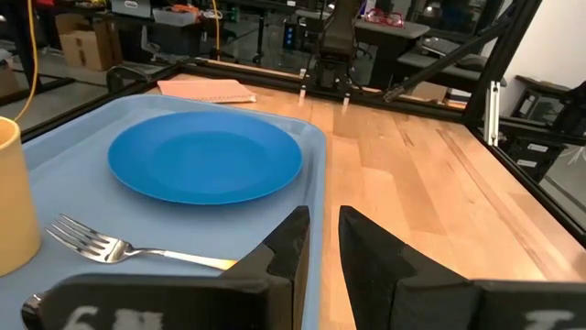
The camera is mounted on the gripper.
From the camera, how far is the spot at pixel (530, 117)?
Looks like 3.142 meters.
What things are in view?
A blue plate, a fork, a yellow cup and a blue tray on a wooden table, with black gripper fingers in front and a cluttered room behind.
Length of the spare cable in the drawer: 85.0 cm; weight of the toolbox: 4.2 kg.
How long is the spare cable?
85.0 cm
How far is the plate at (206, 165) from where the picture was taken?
Maybe 0.404 meters.
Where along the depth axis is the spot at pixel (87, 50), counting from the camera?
2.855 meters, roughly.
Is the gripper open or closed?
Slightly open
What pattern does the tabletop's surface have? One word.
Woodgrain
